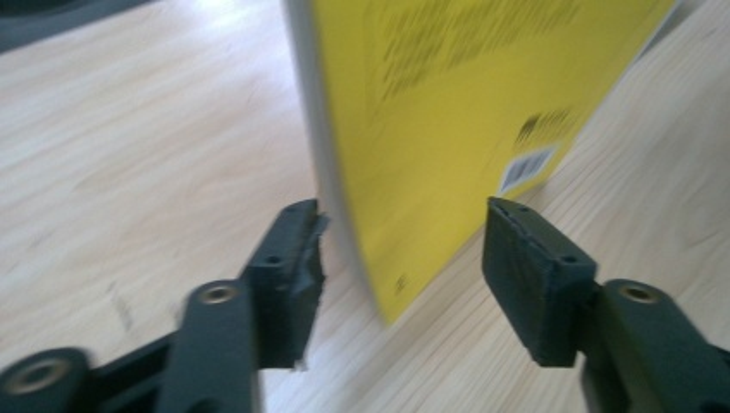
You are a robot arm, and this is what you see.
The range from the camera to the point at x=348, y=314 is 19.5 cm.
The depth of the point at x=407, y=345 is 18.7 cm.
The image puts the point at x=250, y=303 at a depth of 6.8 cm.
The z-distance from the camera to the point at x=682, y=74 is 31.5 cm.
The camera is separated from the point at x=259, y=317 by 7.3 cm.
